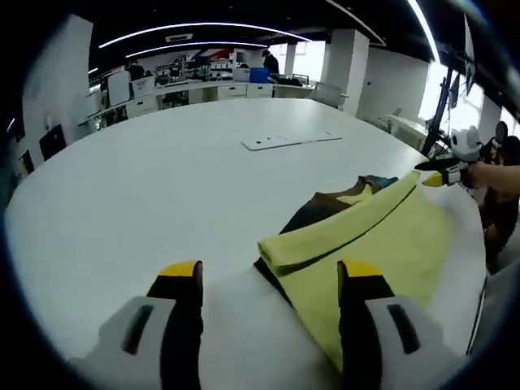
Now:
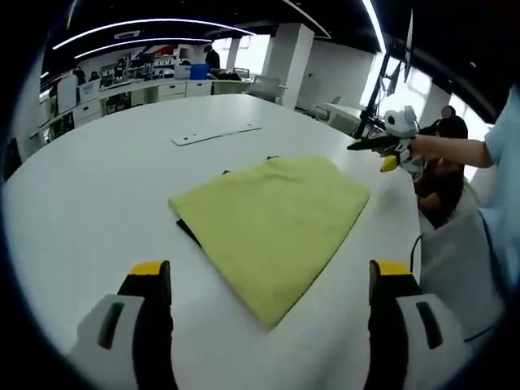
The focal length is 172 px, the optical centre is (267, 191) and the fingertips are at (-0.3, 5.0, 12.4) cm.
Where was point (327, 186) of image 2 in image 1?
[421, 217]
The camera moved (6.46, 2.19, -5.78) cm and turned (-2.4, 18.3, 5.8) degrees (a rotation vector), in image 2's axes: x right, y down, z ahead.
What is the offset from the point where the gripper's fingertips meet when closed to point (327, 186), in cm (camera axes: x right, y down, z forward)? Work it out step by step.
Match in image 1: (421, 217)
Lens distortion: too large to triangulate
Estimated depth ≈ 33.7 cm
Right of the camera ≈ 12.3 cm
Down from the camera ≈ -0.9 cm
Offset = (right, down, depth) - fingertips = (12.3, -0.9, 33.7) - (-0.3, 5.0, 12.4) = (12.6, -5.9, 21.3) cm
Between the fingers? no
